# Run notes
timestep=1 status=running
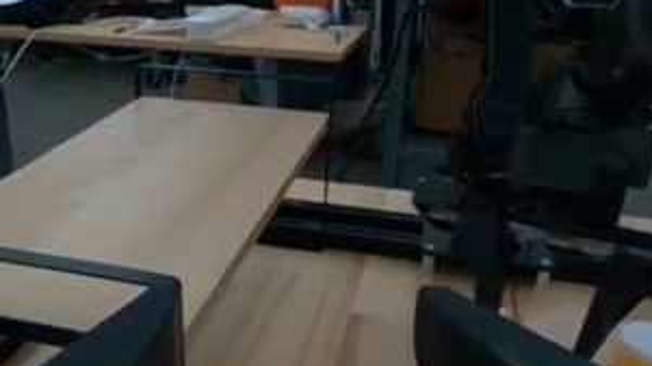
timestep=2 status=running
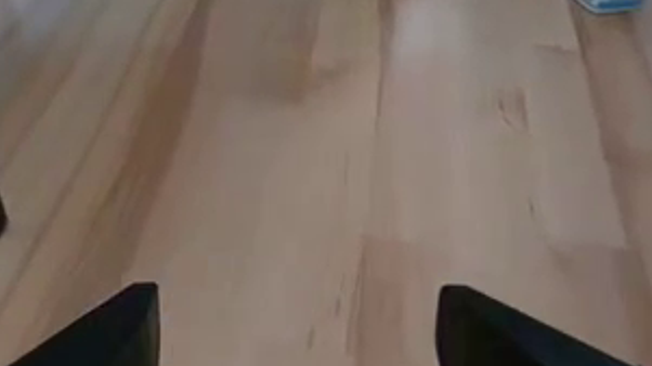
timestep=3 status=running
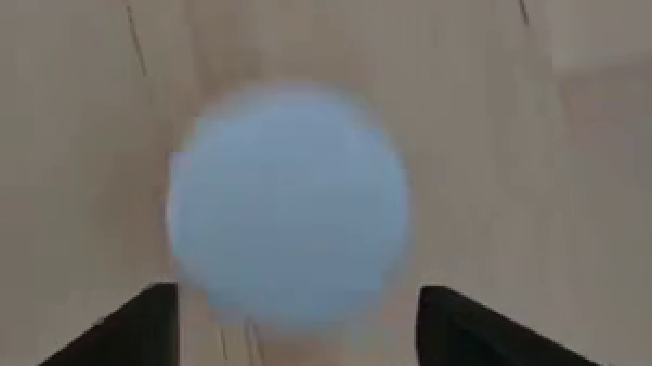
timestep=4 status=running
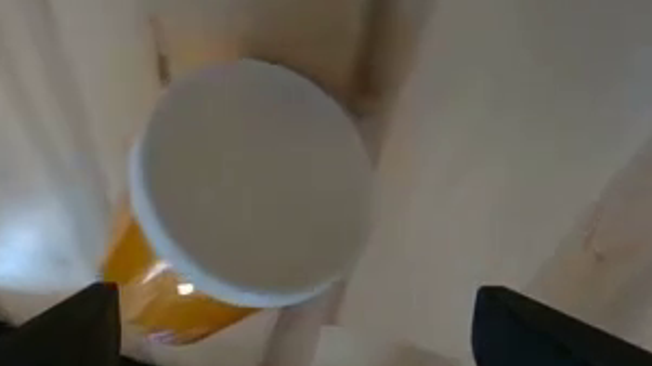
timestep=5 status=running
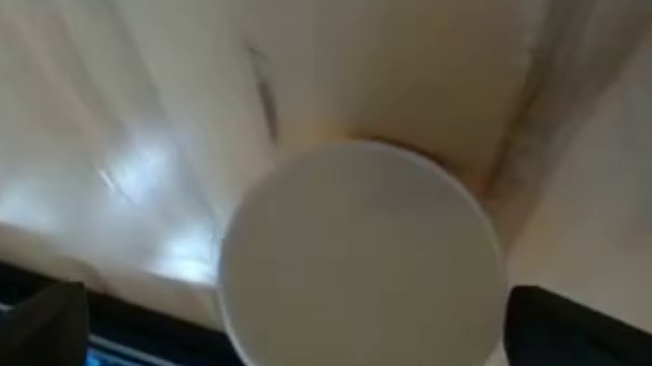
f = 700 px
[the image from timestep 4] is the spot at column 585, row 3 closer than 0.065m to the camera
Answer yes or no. No.
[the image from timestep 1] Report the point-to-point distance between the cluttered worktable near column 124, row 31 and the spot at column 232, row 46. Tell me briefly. They're about 0.44m apart.
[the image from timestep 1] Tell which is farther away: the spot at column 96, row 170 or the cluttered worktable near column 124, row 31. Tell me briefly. the cluttered worktable near column 124, row 31
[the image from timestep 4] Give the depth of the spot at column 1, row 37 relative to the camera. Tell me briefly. The depth is 0.14m.
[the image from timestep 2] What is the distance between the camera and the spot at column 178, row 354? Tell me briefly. Roughly 0.30m from the viewpoint.
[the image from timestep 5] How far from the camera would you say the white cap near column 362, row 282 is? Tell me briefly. The camera is 0.11m from the white cap near column 362, row 282.
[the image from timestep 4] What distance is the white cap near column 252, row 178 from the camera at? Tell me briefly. It's about 0.11m away.
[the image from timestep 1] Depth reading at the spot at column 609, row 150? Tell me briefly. The depth is 0.39m.
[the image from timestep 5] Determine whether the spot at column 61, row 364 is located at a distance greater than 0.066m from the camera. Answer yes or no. Yes.
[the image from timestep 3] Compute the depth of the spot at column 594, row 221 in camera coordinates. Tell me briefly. The depth is 0.20m.
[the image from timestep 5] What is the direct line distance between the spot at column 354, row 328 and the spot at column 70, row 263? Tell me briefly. Estimated: 0.20m.
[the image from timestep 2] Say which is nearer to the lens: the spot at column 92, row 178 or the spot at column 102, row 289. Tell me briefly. The spot at column 102, row 289, I think.
